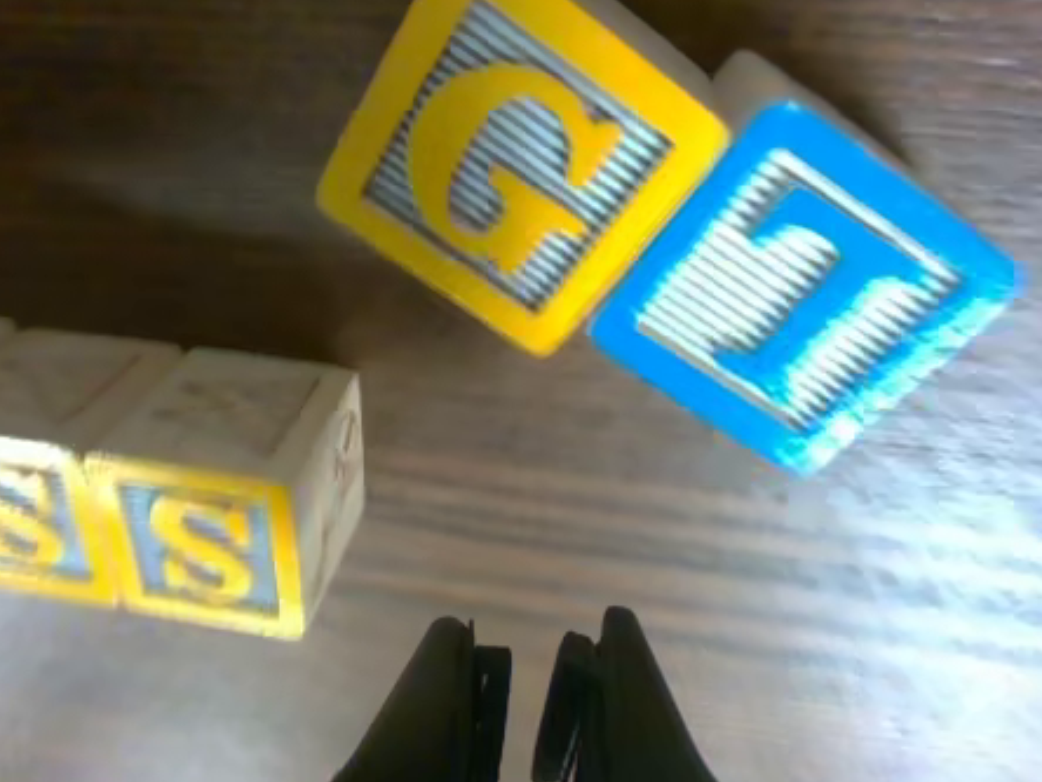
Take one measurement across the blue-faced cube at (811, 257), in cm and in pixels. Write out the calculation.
Real size ≈ 3.0 cm
Edge pixels: (699, 414), (886, 155)
Size in pixels = √((886 − 699)² + (414 − 155)²) = 319 px
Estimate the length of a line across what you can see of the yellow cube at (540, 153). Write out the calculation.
Real size ≈ 3.0 cm
Edge pixels: (390, 49), (653, 231)
Size in pixels = √((653 − 390)² + (231 − 49)²) = 320 px
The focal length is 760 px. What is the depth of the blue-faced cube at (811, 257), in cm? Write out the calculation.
Depth = focal length × real size ÷ size in pixels = 760 × 3.0 ÷ 319 = 7.1 cm
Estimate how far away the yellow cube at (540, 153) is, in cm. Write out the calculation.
Depth = focal length × real size ÷ size in pixels = 760 × 3.0 ÷ 320 = 7.1 cm
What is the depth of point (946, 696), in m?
0.14
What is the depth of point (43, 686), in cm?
19.1
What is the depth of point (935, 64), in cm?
8.8
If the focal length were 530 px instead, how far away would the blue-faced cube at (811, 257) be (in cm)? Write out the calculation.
Depth = focal length × real size ÷ size in pixels = 530 × 3.0 ÷ 319 = 5.0 cm
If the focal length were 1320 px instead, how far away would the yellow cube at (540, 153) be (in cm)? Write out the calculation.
Depth = focal length × real size ÷ size in pixels = 1320 × 3.0 ÷ 320 = 12.4 cm
